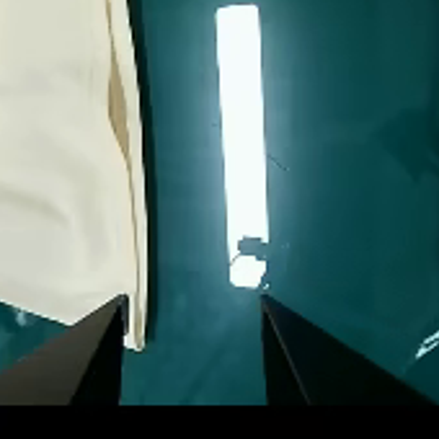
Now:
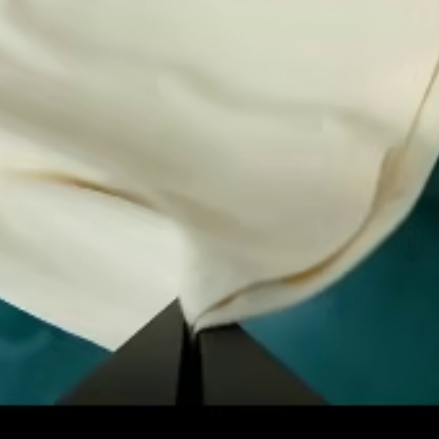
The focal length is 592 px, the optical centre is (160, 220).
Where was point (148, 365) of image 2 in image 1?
on the gripper
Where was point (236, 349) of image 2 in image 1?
on the gripper
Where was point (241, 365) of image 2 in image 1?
on the gripper
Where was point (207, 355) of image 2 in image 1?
on the gripper
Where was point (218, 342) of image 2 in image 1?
on the gripper
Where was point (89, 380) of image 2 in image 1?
on the gripper
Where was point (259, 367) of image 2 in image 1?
on the gripper
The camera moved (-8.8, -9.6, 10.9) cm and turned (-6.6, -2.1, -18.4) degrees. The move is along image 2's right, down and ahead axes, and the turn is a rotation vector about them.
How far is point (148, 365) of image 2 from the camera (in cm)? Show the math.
In image 1: it moves with the camera, so can't triangulate
Depth ~ 12.1 cm
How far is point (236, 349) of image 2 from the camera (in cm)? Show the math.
In image 1: it moves with the camera, so can't triangulate
Depth ~ 12.7 cm
